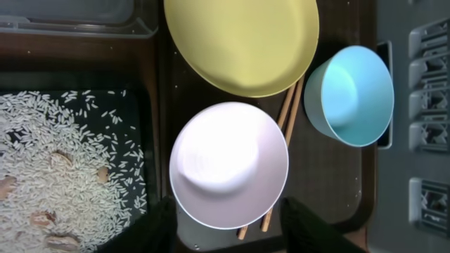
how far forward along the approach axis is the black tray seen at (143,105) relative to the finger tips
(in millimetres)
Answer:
141 mm
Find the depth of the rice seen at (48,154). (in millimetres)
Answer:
198 mm
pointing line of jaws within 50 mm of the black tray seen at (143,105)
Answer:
no
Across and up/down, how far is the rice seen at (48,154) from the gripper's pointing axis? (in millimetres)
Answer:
156 mm to the left, 37 mm down
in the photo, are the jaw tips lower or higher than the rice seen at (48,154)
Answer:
lower
